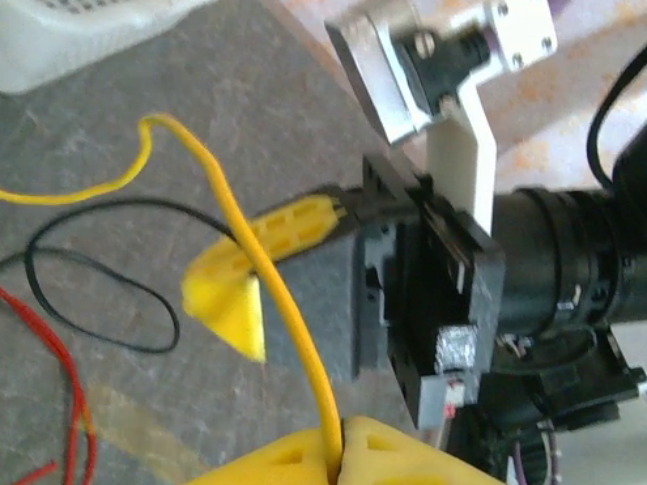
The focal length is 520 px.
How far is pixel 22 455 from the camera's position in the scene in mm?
249

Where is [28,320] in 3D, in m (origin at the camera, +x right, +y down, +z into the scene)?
(-0.160, 0.042, 0.278)

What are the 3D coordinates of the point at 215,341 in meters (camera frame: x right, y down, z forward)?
(-0.073, 0.067, 0.348)

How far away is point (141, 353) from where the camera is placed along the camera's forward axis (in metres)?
0.312

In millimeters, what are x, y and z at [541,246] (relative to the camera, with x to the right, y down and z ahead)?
(77, 1, 179)

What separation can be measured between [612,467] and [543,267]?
0.573 m

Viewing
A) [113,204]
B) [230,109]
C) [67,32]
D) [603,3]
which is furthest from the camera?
[603,3]

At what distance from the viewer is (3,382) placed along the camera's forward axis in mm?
259

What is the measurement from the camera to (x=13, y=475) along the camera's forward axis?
24.2 cm

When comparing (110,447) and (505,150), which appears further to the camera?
(505,150)

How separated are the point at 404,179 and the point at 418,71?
0.055 m

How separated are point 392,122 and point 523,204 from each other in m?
0.067

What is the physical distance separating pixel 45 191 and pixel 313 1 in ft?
1.522

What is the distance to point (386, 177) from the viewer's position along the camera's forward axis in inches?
7.79

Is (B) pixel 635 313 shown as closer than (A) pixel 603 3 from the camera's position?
Yes

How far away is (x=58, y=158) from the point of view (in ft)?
1.122

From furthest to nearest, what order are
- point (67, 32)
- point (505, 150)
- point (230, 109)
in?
point (505, 150), point (230, 109), point (67, 32)

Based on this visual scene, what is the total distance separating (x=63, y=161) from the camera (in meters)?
0.344

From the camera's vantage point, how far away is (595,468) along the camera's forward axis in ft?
1.899

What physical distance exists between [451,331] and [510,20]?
89 mm

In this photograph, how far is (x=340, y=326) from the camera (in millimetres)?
174

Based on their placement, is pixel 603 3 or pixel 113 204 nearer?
pixel 113 204

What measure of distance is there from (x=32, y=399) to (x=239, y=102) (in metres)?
0.324
